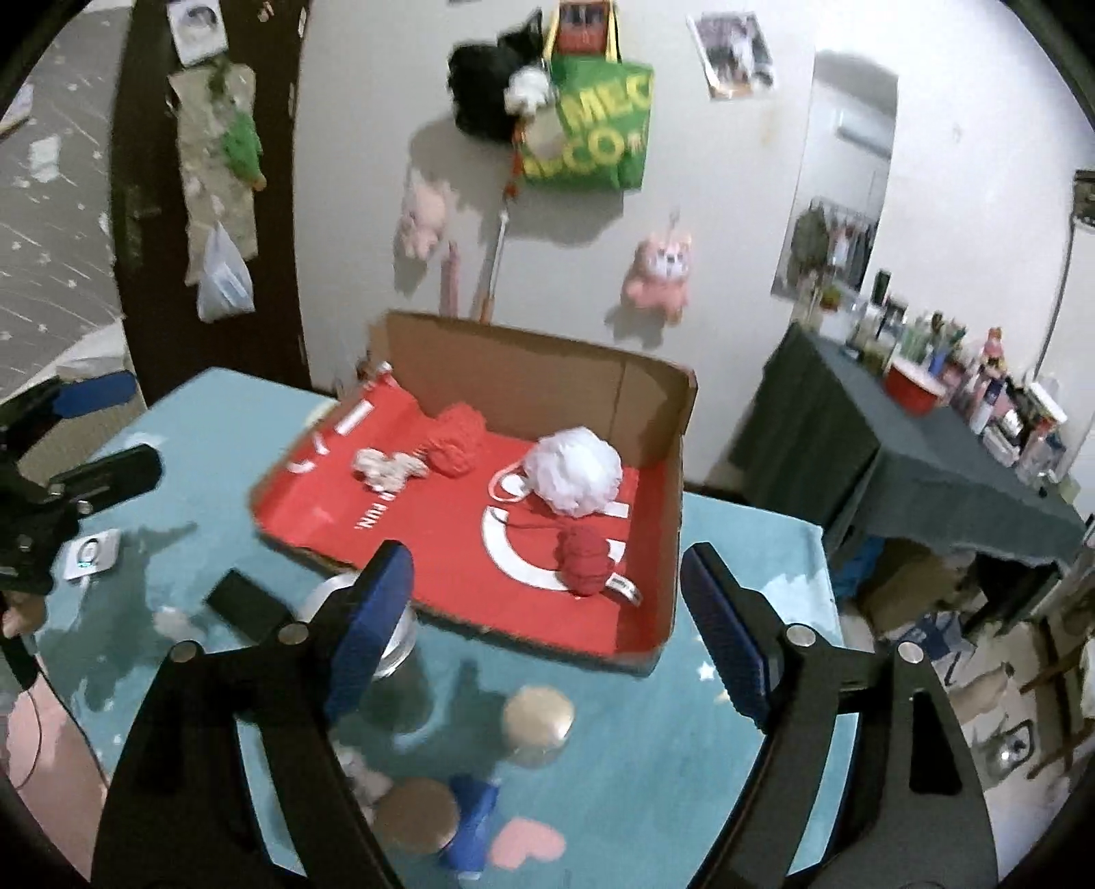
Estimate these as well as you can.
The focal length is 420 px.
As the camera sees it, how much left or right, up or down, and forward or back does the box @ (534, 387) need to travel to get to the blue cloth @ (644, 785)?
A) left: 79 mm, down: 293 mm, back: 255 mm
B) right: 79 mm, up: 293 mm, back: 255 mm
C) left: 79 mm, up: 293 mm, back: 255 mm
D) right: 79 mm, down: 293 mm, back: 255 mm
D) right: 79 mm, down: 293 mm, back: 255 mm
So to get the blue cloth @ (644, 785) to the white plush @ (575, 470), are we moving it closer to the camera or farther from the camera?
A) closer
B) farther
B) farther
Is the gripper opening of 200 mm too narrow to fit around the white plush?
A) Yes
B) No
B) No
